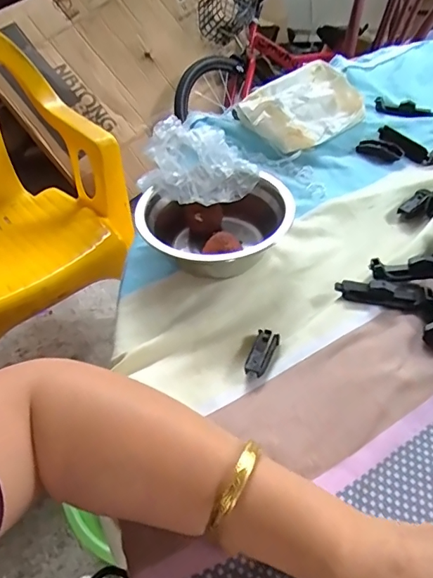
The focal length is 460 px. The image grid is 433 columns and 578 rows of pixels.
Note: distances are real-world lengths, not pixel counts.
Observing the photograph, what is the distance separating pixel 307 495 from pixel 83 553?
3.120ft

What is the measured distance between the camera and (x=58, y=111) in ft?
3.608

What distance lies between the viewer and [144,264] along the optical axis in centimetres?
42.9

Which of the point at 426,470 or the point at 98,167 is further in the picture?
the point at 98,167

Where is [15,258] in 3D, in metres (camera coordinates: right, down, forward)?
(-0.525, -0.080, 1.207)

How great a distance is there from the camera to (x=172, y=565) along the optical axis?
0.842ft

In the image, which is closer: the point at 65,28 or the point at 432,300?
the point at 432,300

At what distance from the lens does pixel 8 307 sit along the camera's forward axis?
3.274 feet

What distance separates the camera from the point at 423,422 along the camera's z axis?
31.1 centimetres

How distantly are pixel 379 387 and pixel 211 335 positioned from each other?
0.129 meters

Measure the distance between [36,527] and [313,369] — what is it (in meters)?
0.974

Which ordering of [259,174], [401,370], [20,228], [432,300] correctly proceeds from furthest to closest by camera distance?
[20,228] > [259,174] > [432,300] > [401,370]

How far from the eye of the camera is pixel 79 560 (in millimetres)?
985

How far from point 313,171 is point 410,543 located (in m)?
0.397

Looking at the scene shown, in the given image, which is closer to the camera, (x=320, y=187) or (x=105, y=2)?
(x=320, y=187)

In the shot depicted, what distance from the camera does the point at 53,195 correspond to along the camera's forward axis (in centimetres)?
127.6

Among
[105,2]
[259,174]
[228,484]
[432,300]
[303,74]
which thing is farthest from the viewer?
[105,2]

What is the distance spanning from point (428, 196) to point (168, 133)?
0.266 meters

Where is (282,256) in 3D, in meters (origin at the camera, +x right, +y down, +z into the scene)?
(0.060, -0.030, 0.418)

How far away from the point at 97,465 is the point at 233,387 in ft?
0.390

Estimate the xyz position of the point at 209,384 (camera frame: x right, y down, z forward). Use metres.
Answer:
(-0.005, 0.069, 0.336)

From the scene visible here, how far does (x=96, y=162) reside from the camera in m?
1.101

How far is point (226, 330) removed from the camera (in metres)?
0.369
